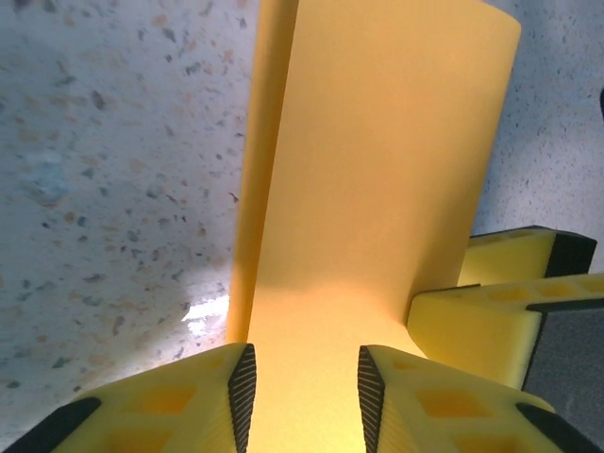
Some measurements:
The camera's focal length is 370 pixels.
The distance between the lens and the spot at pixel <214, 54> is 0.087 m.
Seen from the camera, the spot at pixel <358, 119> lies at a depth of 0.105 m.
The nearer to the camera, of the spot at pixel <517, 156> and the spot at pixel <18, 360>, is the spot at pixel <18, 360>.
